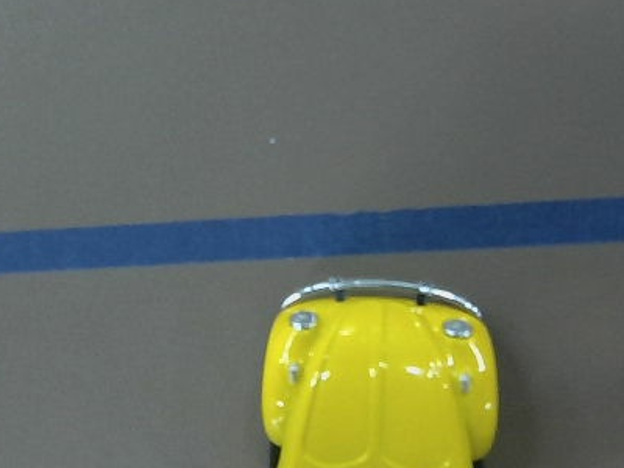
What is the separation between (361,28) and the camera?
18.2cm

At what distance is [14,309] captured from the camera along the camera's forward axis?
0.625ft

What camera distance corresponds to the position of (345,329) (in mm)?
165

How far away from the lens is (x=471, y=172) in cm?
18.1

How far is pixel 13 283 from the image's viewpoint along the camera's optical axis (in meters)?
0.190

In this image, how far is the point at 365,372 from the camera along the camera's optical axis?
163 millimetres

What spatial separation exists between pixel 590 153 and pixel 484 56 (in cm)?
3.5

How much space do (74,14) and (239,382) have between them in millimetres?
106

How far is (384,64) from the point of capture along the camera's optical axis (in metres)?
0.182

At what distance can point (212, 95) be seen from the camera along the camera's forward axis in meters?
0.186

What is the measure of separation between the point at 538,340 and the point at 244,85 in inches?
3.86

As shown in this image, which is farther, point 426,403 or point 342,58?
point 342,58

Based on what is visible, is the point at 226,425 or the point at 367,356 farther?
the point at 226,425

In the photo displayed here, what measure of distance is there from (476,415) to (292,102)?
0.286 feet

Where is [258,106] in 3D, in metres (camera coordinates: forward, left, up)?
(0.185, 0.014, 0.033)

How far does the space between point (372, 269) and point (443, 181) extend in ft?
0.093

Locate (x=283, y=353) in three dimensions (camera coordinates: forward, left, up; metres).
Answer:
(0.168, 0.007, -0.027)

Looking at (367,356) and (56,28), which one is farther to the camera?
(56,28)

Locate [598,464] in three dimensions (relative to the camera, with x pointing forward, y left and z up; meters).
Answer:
(0.181, -0.069, -0.056)

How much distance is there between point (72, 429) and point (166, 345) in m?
0.033

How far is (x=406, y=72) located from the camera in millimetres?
182
